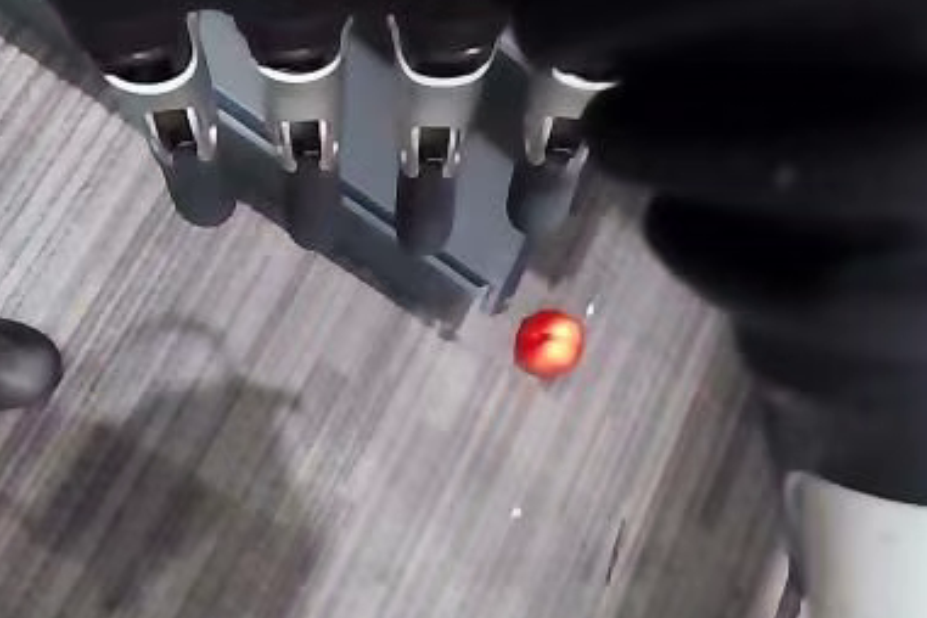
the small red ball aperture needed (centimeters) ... 6
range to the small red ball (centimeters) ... 67
